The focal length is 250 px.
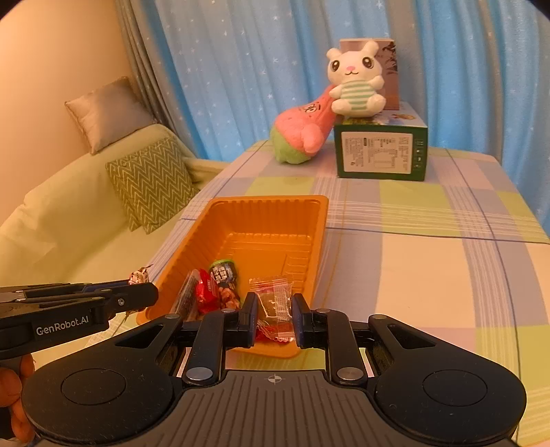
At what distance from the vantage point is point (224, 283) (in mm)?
360

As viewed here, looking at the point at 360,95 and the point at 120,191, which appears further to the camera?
the point at 120,191

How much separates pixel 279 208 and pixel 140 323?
279mm

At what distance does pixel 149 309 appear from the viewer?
29.7 centimetres

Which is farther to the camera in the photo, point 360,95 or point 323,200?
point 360,95

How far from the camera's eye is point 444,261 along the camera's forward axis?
0.334 meters

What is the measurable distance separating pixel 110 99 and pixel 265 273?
1418 mm

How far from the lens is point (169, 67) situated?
1112mm

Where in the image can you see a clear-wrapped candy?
[275, 303]

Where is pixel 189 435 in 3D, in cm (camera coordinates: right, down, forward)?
(-1.6, 3.8, 3.7)

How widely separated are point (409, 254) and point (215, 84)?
1.160 meters

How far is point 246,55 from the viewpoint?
0.857 metres

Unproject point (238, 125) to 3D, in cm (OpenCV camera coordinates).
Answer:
(-17.8, -55.7, 117.7)

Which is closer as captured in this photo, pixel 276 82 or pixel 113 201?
pixel 276 82

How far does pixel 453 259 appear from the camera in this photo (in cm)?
33.0

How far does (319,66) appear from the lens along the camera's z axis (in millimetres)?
762

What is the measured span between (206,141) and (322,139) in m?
1.001

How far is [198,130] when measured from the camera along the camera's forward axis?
4.365 ft
